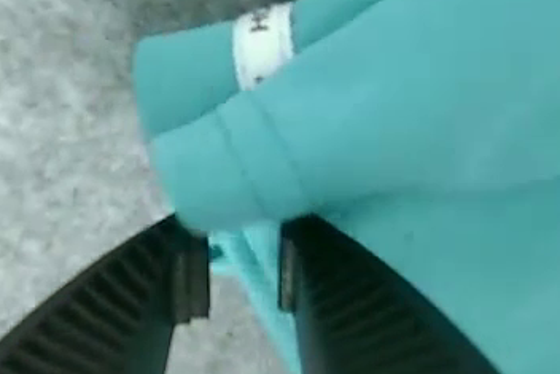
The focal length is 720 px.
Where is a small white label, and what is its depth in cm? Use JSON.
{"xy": [263, 43], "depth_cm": 12.1}
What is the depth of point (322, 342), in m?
0.095
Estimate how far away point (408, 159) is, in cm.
11.2
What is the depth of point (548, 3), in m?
0.109
